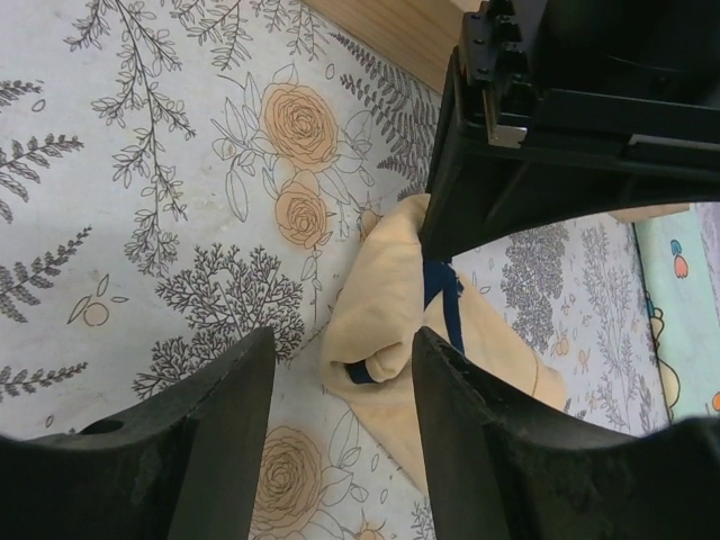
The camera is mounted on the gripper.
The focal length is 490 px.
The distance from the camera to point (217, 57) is 0.192 m.
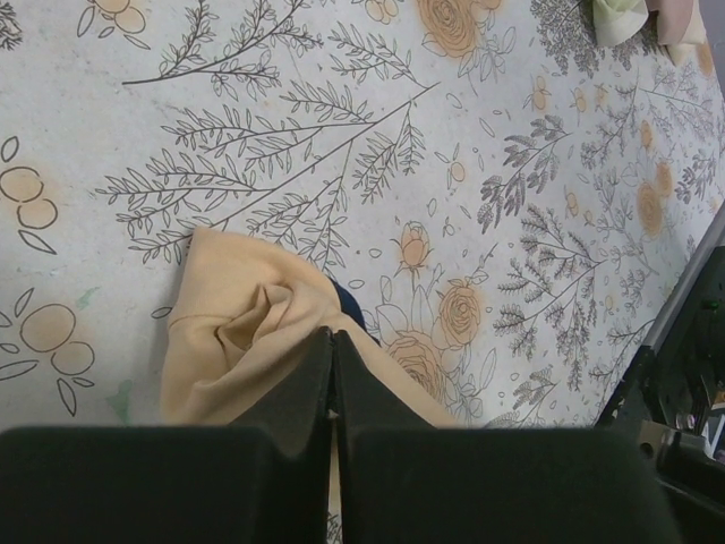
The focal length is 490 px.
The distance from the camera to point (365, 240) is 0.187 m.
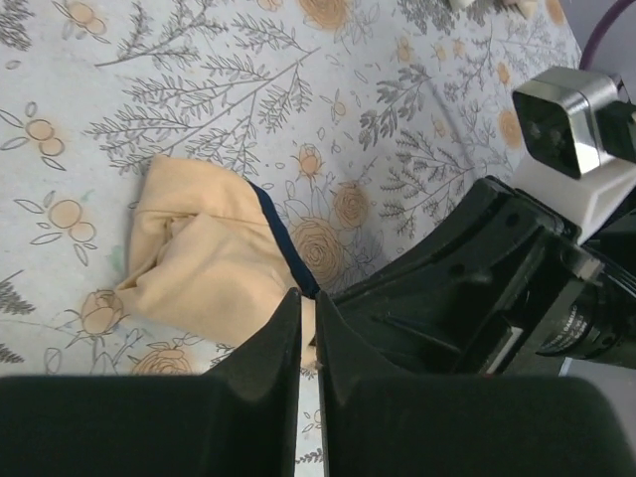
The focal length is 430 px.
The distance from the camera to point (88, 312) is 0.177 m.
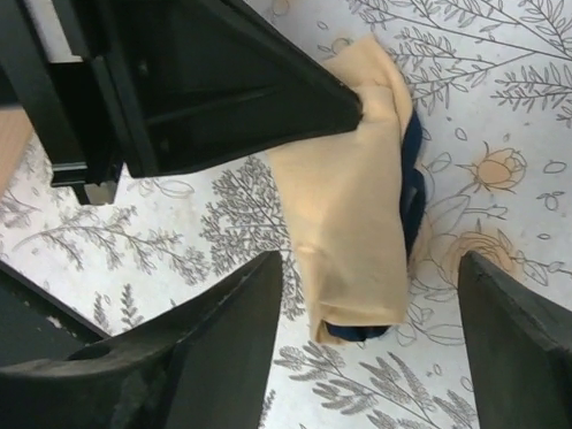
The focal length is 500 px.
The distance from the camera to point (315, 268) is 0.184 m.
